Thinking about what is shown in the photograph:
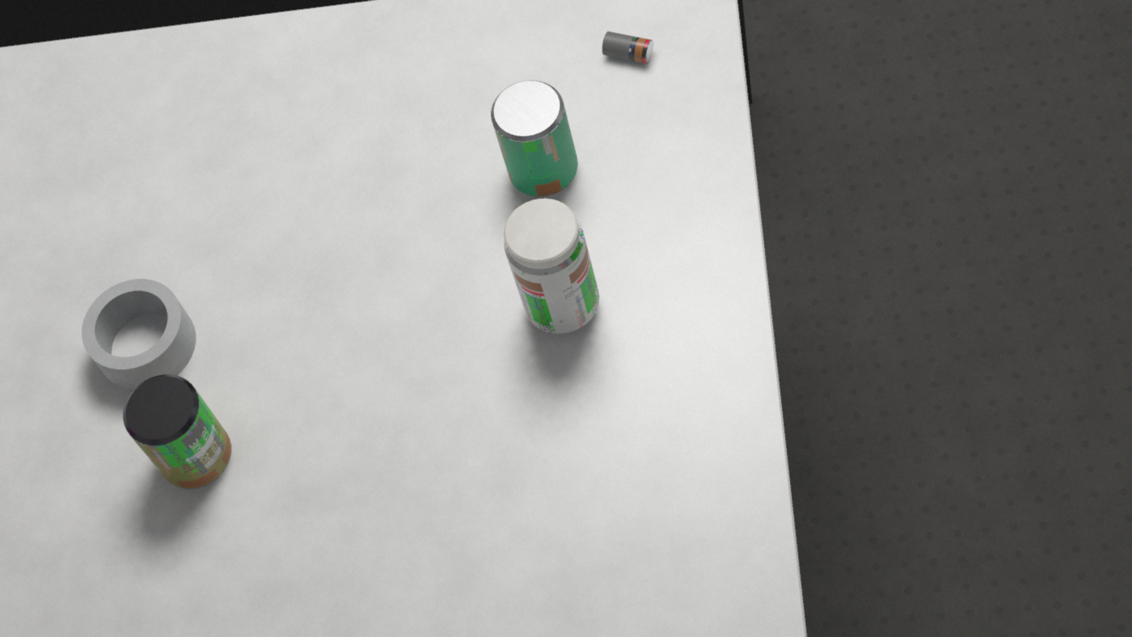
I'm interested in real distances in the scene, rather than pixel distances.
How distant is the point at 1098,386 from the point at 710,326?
85.0 centimetres

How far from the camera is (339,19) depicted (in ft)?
6.759

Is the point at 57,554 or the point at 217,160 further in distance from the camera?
the point at 217,160

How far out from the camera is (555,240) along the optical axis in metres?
1.712

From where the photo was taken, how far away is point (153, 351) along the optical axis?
1.829m

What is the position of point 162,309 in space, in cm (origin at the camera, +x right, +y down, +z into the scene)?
(-41.5, -1.0, 189.2)

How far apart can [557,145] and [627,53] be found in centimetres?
17.6

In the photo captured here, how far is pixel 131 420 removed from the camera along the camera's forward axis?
172.2 cm

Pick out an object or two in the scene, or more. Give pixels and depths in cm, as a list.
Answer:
- battery (627,47): 195.5 cm

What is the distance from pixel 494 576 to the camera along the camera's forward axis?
1.713 m

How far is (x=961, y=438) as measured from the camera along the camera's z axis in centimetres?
243.0

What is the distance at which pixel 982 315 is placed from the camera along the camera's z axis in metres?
2.512

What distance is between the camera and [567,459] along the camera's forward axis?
176.0cm

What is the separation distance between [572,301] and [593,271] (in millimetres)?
41

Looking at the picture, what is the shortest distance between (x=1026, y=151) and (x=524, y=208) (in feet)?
3.739

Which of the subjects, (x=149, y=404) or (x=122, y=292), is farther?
(x=122, y=292)

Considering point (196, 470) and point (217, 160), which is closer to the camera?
point (196, 470)

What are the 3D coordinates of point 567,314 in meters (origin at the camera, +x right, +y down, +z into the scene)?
(0.001, -0.004, 1.790)
